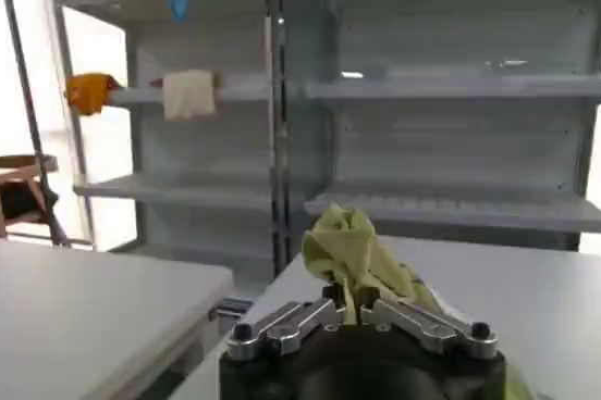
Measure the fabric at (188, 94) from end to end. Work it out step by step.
Real size ≈ 15.0 cm
Opposite edges: (187, 71), (190, 118)
Size in pixels = √((190 − 187)² + (118 − 71)²) = 47 px
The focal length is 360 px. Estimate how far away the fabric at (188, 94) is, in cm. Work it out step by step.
Depth = focal length × real size ÷ size in pixels = 360 × 15.0 ÷ 47 = 114.9 cm
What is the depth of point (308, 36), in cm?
111.7
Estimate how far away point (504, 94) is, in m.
0.949
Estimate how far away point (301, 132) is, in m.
1.120
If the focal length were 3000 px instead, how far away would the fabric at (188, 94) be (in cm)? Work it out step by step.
Depth = focal length × real size ÷ size in pixels = 3000 × 15.0 ÷ 47 = 957.4 cm
